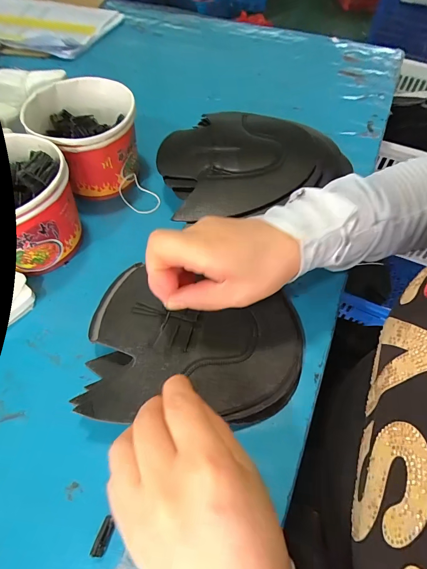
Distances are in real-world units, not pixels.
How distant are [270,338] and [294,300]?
57mm

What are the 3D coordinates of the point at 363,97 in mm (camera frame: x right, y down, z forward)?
(241, -302, 535)

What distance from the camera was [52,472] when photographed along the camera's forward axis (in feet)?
0.813

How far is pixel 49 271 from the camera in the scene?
1.135 feet

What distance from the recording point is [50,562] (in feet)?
0.715

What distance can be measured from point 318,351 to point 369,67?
55.8 centimetres

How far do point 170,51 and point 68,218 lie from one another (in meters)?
0.535

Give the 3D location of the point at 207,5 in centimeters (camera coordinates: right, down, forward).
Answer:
(-3.4, -168.9, 201.0)

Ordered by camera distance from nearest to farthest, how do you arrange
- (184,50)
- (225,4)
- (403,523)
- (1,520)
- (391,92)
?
(403,523), (1,520), (391,92), (184,50), (225,4)

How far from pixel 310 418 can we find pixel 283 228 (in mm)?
155

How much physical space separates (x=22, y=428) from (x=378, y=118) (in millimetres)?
593

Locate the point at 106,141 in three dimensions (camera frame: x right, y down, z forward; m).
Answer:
(-0.109, -0.146, 0.338)

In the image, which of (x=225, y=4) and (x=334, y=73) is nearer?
(x=334, y=73)

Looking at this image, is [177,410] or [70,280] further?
[70,280]

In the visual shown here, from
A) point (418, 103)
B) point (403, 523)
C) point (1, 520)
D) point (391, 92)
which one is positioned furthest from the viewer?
point (418, 103)

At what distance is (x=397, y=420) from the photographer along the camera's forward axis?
0.179m

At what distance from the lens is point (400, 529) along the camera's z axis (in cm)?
15.1

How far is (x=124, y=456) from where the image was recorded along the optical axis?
0.184 meters

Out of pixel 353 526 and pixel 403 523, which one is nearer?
pixel 403 523

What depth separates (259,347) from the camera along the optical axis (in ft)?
0.918

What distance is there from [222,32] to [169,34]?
4.20 inches

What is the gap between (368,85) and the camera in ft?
1.822

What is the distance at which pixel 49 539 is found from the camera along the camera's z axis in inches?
8.86
